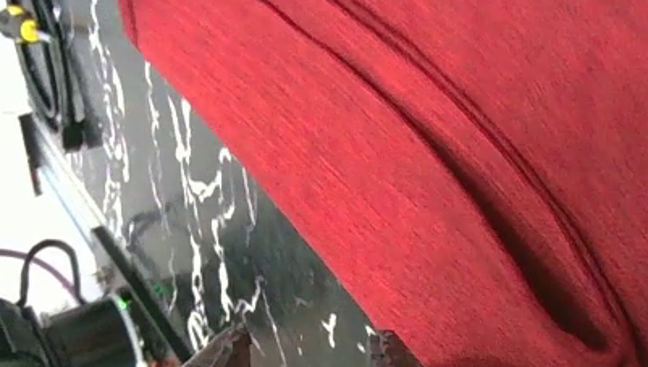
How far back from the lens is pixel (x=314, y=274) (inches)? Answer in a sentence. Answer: In camera coordinates, pixel (x=314, y=274) has a depth of 10.6 inches.
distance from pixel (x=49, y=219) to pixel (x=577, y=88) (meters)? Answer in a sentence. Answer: The straight-line distance between pixel (x=49, y=219) and pixel (x=577, y=88) is 0.711 meters.
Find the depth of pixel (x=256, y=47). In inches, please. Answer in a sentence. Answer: Looking through the camera, pixel (x=256, y=47) is about 9.2 inches away.
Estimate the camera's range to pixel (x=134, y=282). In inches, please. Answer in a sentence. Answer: From the lens, pixel (x=134, y=282) is about 20.3 inches away.
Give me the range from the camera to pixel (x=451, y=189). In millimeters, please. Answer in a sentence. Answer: The distance between the lens and pixel (x=451, y=189) is 163 millimeters.
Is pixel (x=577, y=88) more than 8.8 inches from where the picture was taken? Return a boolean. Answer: false
